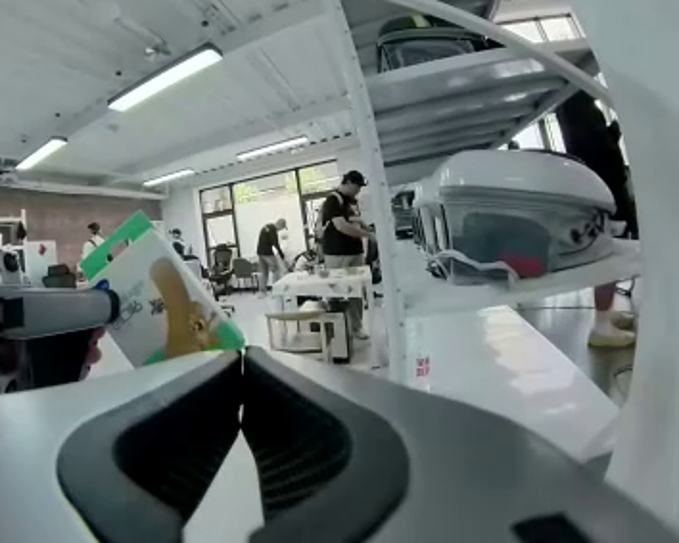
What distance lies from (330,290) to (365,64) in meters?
1.636

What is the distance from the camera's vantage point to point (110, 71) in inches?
64.76

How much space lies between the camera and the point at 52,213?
2.837m

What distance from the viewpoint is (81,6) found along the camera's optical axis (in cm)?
88.4

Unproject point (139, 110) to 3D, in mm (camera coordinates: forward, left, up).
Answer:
(2415, 2224, 1819)

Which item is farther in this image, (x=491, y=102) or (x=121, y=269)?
(x=491, y=102)

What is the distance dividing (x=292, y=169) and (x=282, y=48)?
2014 millimetres

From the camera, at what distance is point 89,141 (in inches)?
102.23

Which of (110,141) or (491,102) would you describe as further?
(110,141)

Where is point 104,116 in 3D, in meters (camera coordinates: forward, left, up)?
(2.069, 2.412, 1.595)

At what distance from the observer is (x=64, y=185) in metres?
2.833

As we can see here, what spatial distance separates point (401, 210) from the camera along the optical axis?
1.904 m

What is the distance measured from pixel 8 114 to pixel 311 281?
370.7 cm

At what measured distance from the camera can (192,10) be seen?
137.2cm

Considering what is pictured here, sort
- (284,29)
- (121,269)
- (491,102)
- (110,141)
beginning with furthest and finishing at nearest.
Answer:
(110,141) → (284,29) → (491,102) → (121,269)

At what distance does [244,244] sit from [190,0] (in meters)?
3.222

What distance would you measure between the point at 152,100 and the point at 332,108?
2.309 meters

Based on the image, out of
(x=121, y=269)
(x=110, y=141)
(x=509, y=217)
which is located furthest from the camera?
(x=110, y=141)

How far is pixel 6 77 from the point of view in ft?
3.381

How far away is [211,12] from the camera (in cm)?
145.9

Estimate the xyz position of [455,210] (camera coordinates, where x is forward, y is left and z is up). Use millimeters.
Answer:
(548, -220, 108)

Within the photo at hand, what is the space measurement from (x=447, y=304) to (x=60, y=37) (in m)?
2.824

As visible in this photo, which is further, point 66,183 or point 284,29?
point 66,183
